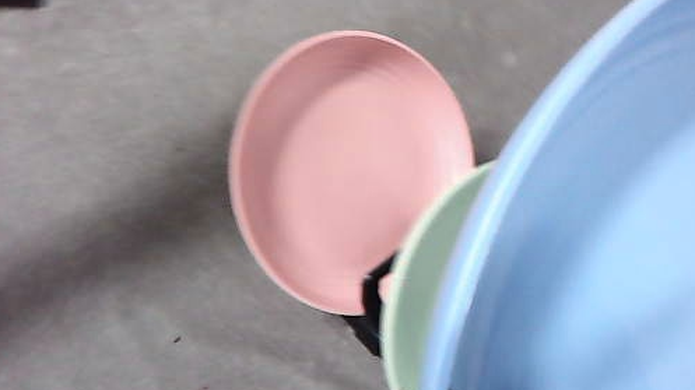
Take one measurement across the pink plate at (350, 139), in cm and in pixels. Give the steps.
Actual size ≈ 18.7 cm
Edge pixels: (260, 263), (417, 53)
Size in the image = √((417 − 260)² + (263 − 53)²) = 262 px
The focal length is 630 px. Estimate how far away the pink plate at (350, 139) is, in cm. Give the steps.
Distance from the camera = focal length × actual size / size in the image = 630 × 18.7 / 262 = 45.0 cm
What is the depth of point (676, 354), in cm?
16.0
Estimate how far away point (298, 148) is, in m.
0.442
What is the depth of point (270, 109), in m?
0.419
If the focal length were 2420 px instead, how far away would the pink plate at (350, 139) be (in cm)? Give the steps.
Distance from the camera = focal length × actual size / size in the image = 2420 × 18.7 / 262 = 172.7 cm
